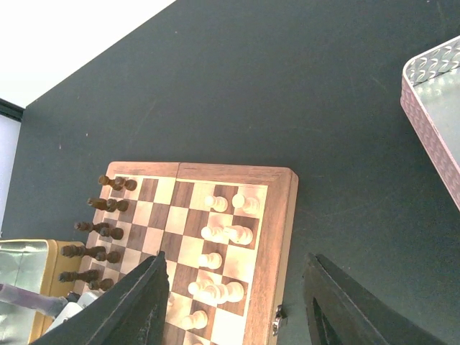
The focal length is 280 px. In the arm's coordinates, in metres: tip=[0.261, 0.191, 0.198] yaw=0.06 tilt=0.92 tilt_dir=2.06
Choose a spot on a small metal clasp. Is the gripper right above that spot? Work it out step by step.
Small metal clasp: pixel (280, 315)
Where the gripper would land: (336, 274)
Error right in the image ≈ -0.050 m
Error up in the image ≈ -0.035 m
Image right, in the arm's axes = (cos(yaw), sin(yaw)) = (cos(0.06), sin(0.06)) = (0.998, 0.060)
Image up, in the arm's axes = (-sin(yaw), cos(yaw)) = (-0.060, 0.998)
Move = error right * image right + error up * image up = -0.050 * (0.998, 0.060) + (-0.035) * (-0.060, 0.998) = (-0.048, -0.038) m
New position = tip + move = (0.261, 0.191) + (-0.048, -0.038) = (0.213, 0.153) m
Length of the move = sqrt((-0.048)^2 + (-0.038)^2) = 0.061 m
Lined up (within 0.02 m)? 0.061 >= 0.02, so no
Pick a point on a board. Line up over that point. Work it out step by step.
Board: pixel (165, 218)
Where the gripper would land: (336, 274)
Error right in the image ≈ -0.183 m
Error up in the image ≈ 0.063 m
Image right, in the arm's axes = (cos(yaw), sin(yaw)) = (cos(0.06), sin(0.06)) = (0.998, 0.060)
Image up, in the arm's axes = (-sin(yaw), cos(yaw)) = (-0.060, 0.998)
Move = error right * image right + error up * image up = -0.183 * (0.998, 0.060) + 0.063 * (-0.060, 0.998) = (-0.186, 0.052) m
New position = tip + move = (0.261, 0.191) + (-0.186, 0.052) = (0.075, 0.243) m
Length of the move = sqrt((-0.186)^2 + 0.052^2) = 0.193 m
Lined up before moving (within 0.02 m)? 0.193 >= 0.02, so no
